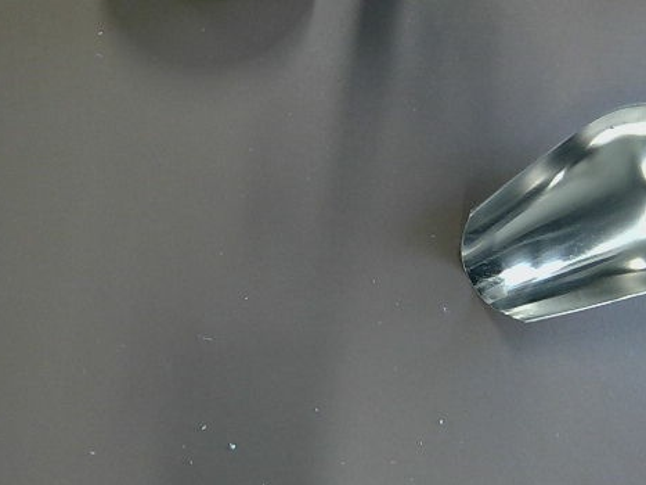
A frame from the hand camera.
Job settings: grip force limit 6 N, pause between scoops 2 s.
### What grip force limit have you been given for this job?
My grip force limit is 6 N.

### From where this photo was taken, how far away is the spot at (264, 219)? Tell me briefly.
The depth is 14.8 in.

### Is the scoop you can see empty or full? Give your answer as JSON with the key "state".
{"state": "empty"}

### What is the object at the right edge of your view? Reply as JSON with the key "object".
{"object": "shiny metal scoop"}

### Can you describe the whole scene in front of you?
I'm looking at a plain grey surface with small pale specks scattered over it and some soft shadows. A shiny, curved metal piece comes in from one side, and a dark rounded shape shows at the top edge.

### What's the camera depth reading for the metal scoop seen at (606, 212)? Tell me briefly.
Maybe 13.4 in.

